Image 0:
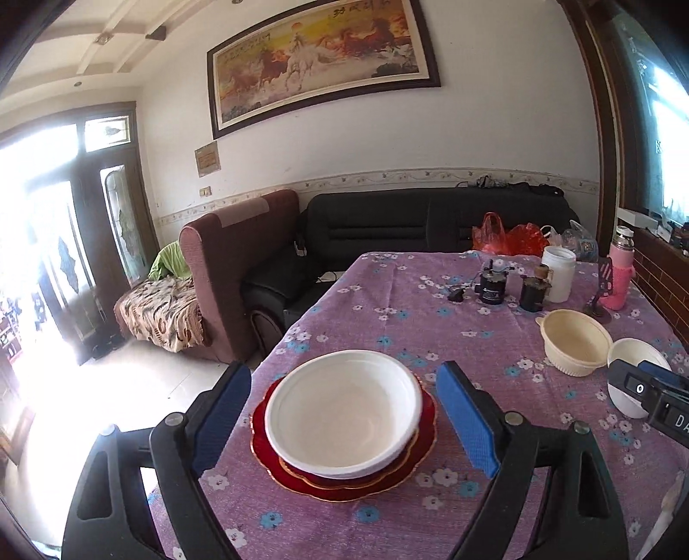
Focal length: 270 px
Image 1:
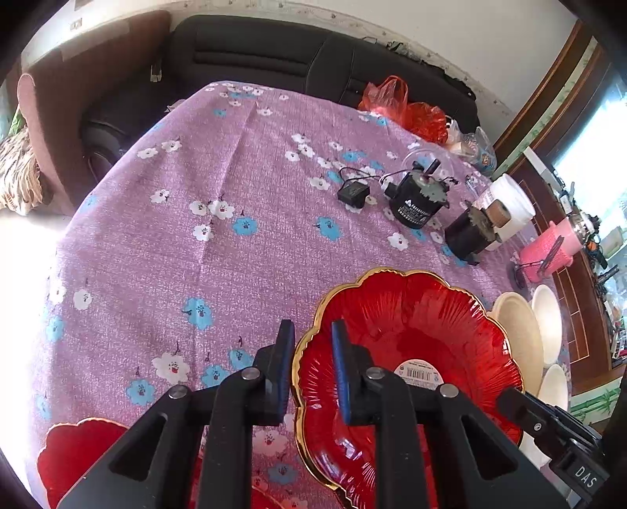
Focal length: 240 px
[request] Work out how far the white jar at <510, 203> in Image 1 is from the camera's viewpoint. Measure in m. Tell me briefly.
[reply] About 0.25m.
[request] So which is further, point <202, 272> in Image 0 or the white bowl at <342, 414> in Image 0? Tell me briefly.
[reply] Point <202, 272> in Image 0 is the farther one.
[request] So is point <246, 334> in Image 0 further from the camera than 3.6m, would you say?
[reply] No
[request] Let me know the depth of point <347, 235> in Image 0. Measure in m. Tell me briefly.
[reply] That's 1.68m.
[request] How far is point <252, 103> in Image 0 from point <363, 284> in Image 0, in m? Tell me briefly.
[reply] About 2.02m.
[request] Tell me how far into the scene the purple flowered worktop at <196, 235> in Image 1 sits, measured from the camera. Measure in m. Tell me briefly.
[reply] 0.20m, roughly.
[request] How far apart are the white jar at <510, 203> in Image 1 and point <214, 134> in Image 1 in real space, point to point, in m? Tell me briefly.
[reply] Around 0.42m.
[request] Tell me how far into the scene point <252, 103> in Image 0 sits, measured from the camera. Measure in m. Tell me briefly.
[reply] Estimated at 1.69m.
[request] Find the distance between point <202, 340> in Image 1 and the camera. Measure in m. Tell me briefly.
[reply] 0.16m, roughly.
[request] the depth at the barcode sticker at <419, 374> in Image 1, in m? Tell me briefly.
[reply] The depth is 0.14m.
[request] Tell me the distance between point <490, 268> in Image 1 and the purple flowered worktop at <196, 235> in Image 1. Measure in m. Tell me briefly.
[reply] Approximately 0.40m.
